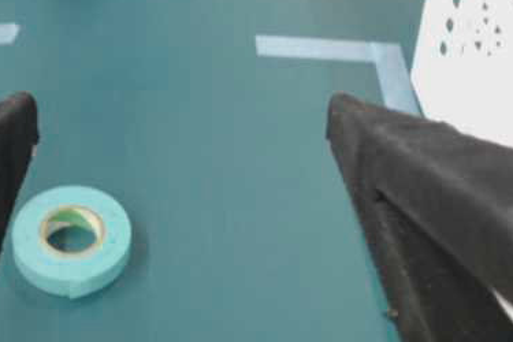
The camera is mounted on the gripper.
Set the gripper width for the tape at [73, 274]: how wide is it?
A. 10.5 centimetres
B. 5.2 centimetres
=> B
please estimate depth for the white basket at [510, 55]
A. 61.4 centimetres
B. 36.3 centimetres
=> B
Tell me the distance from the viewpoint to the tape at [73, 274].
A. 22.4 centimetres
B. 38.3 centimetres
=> B
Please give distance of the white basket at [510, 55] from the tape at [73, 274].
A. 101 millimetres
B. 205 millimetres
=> B
